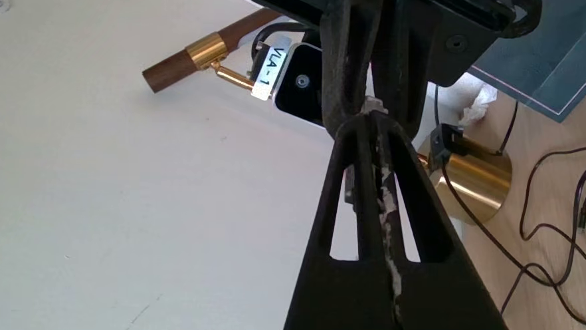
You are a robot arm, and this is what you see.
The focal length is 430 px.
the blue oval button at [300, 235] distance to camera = not in view
